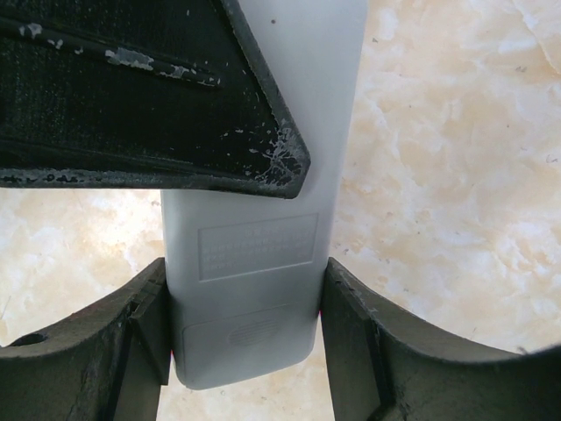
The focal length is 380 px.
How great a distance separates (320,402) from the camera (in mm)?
253

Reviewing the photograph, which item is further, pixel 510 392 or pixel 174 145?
pixel 174 145

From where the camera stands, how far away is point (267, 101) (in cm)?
8.4

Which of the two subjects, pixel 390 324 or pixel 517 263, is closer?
pixel 390 324

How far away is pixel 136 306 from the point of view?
9.4 cm

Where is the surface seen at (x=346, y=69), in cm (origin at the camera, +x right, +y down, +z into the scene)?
(1.6, -3.5, 9.5)

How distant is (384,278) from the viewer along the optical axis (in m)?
0.259

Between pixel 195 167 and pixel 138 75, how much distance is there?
0.022 metres

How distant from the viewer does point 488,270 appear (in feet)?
0.833

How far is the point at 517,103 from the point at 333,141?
0.742 ft

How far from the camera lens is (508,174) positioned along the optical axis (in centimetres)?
26.1

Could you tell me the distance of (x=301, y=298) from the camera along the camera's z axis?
0.419 feet

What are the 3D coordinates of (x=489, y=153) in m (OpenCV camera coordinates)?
(0.141, -0.039, 0.264)

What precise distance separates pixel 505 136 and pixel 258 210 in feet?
0.754

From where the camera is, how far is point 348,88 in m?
0.098

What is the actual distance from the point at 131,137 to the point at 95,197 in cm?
24.5

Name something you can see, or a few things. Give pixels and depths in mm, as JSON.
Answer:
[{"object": "cover", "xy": [254, 337], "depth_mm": 127}, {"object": "grey remote control", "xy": [245, 264], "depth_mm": 112}]

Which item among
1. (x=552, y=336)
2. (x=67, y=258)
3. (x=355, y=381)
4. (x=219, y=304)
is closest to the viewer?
(x=355, y=381)
